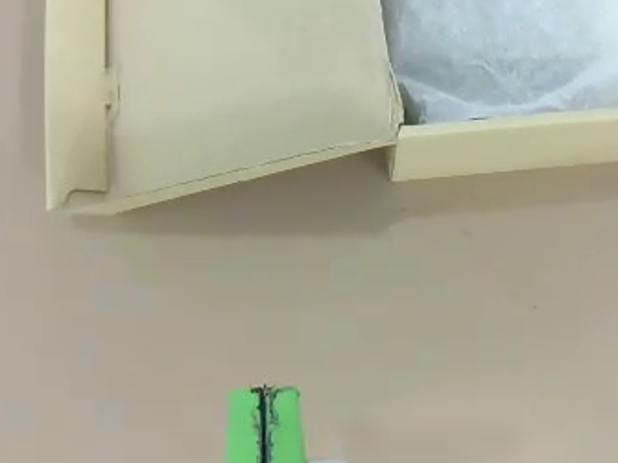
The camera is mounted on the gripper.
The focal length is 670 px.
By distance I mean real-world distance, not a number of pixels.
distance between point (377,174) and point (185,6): 15 cm
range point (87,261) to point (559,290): 29 cm
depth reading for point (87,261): 41 cm
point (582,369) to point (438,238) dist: 12 cm
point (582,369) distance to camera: 38 cm
